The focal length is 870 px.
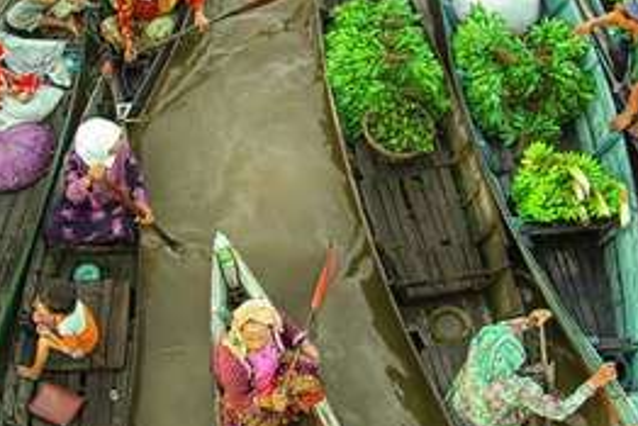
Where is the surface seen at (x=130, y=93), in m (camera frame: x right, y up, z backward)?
(-2.34, 1.48, -10.61)

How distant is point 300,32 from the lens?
40.8 feet

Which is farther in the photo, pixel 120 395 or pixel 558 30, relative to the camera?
pixel 558 30

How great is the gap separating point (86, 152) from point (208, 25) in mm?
3618

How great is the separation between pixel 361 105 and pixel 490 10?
211cm

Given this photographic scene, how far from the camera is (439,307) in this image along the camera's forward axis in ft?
30.3

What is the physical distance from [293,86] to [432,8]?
2127 mm

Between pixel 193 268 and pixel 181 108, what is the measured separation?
8.24 ft

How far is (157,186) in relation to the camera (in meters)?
10.9

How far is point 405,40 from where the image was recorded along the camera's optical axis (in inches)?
394

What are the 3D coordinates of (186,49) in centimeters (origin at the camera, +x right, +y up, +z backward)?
(-188, 230, -1209)

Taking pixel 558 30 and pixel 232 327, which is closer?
pixel 232 327

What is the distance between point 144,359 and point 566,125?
5.52 metres

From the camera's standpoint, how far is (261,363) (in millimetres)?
7342

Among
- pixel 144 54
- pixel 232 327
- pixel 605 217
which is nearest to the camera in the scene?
pixel 232 327

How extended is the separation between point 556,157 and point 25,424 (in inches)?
236

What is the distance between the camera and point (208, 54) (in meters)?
12.1

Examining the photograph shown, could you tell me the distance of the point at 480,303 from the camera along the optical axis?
927cm

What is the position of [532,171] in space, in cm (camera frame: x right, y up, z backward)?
(223, 44, -925)

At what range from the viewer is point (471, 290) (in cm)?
927

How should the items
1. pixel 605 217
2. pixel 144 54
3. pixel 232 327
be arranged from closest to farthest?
pixel 232 327, pixel 605 217, pixel 144 54

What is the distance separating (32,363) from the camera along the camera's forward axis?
843cm
